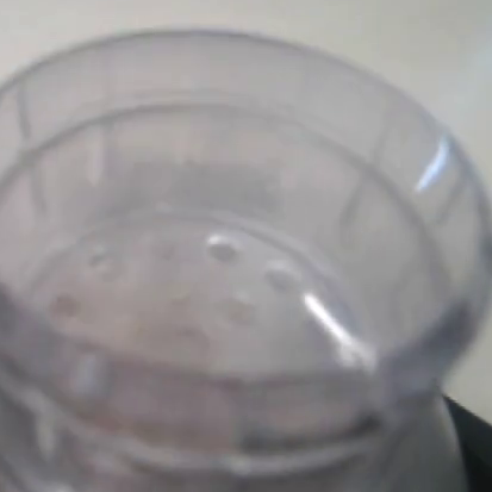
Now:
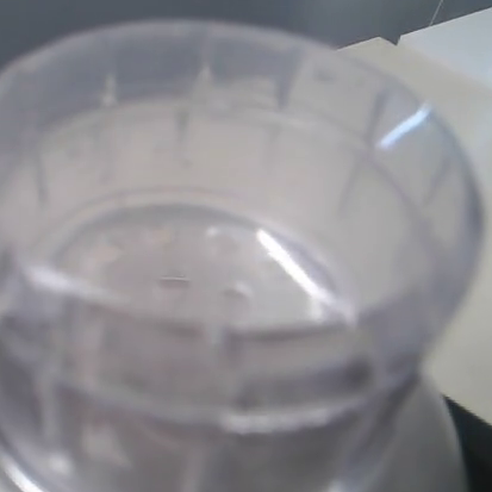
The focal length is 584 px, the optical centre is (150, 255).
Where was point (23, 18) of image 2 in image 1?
out of view
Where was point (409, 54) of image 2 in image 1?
out of view
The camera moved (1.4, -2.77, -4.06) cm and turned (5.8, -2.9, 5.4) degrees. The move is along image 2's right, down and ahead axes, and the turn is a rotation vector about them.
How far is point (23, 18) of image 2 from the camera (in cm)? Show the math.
In image 1: out of view, so can't triangulate
Estimated depth ≈ 84.3 cm
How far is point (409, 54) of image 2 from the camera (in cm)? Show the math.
In image 1: out of view, so can't triangulate
Estimated depth ≈ 97.3 cm
